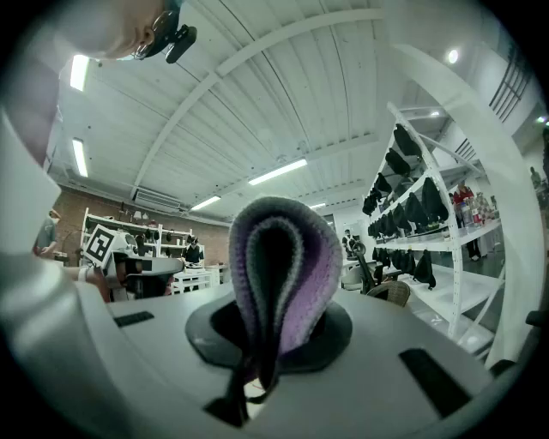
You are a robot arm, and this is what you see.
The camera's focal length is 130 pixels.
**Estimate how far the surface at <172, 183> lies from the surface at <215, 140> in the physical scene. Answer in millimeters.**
I get 1901 millimeters.

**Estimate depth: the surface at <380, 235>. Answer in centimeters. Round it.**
Close to 159 centimeters.

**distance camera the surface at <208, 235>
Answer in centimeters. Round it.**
I'd say 486 centimeters.

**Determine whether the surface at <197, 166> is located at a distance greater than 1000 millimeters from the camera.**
Yes

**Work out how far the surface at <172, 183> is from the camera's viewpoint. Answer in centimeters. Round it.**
It's roughly 275 centimeters from the lens.

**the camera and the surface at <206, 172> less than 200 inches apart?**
Yes

